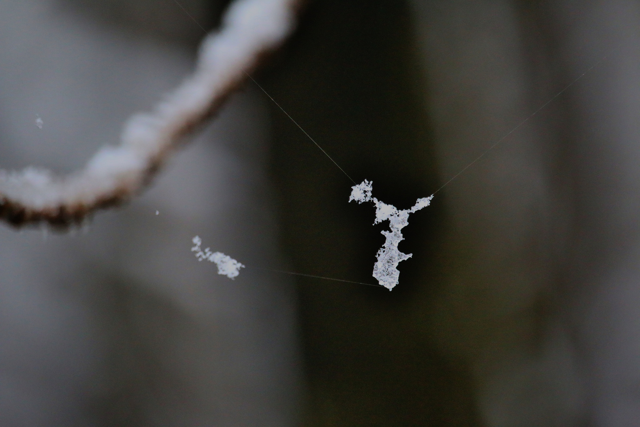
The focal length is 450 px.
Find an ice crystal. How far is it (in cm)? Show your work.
Location: (392, 237)
Endpoints: (372, 182), (392, 288)
Span in the image = sqrt((392 - 372)^2 + (288 - 182)^2) = 108 px
True span: about 2.0 cm
Depth = focal length * true span / span in the image = 450 * 2.0 / 108 = 8.3 cm
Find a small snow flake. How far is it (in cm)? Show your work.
Location: (217, 258)
Endpoints: (191, 240), (239, 273)
Span in the image = sqrt((239 - 191)^2 + (273 - 240)^2) = 58 px
True span: about 1.0 cm
Depth = focal length * true span / span in the image = 450 * 1.0 / 58 = 7.8 cm
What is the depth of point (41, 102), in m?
0.07
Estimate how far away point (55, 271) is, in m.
0.08
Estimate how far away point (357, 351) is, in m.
0.09
